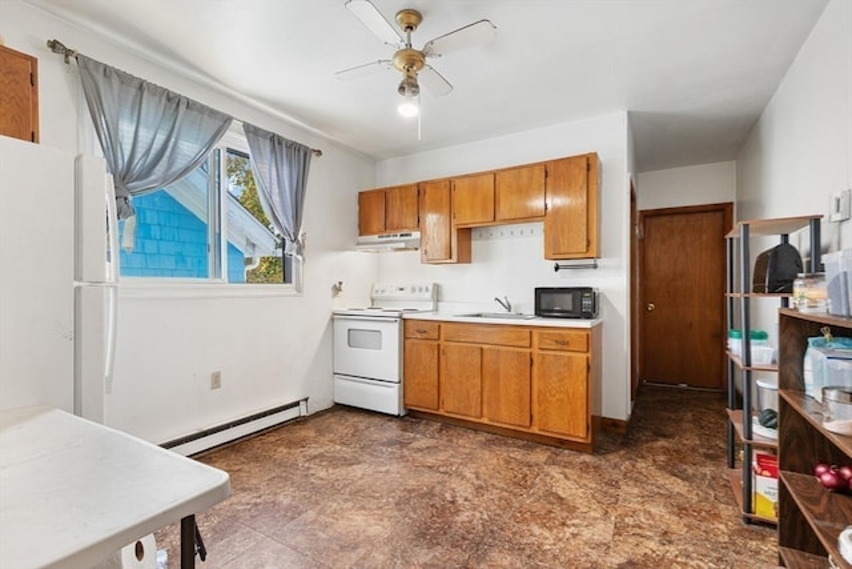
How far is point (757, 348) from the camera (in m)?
2.13
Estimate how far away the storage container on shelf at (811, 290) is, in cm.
148.0
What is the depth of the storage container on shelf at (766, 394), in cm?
224.0
